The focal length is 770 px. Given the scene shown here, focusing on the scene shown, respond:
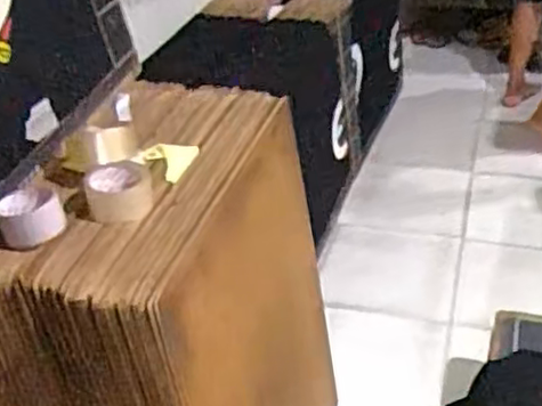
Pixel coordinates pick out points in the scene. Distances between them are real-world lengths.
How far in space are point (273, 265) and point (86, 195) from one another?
1.015 ft

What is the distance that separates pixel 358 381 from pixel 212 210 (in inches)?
34.62

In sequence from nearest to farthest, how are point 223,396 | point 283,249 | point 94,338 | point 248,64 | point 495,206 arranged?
1. point 94,338
2. point 223,396
3. point 283,249
4. point 248,64
5. point 495,206

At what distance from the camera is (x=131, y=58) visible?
1.513m

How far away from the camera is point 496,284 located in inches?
84.96

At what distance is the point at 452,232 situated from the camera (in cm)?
240.3

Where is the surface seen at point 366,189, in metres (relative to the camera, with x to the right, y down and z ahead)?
(0.343, -0.047, 2.744)

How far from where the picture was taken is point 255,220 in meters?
1.138

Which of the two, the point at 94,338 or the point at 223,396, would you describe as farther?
the point at 223,396

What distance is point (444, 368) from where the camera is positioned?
1878 mm

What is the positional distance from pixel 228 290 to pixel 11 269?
288 millimetres

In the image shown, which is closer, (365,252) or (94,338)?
(94,338)

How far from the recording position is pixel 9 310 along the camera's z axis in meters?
1.013

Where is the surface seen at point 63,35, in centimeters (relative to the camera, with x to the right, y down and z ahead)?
(-36.5, -29.4, 135.9)

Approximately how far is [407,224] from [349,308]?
499 millimetres

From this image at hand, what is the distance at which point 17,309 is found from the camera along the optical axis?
1007 mm

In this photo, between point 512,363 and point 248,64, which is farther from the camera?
point 248,64

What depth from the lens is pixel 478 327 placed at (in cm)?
202.3

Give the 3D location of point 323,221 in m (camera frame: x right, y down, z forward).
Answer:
(0.158, 0.057, 2.310)

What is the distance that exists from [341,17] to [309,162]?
58.8cm

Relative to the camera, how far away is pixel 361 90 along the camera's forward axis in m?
2.795

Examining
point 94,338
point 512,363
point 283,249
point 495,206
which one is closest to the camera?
point 94,338

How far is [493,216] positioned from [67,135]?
5.369ft
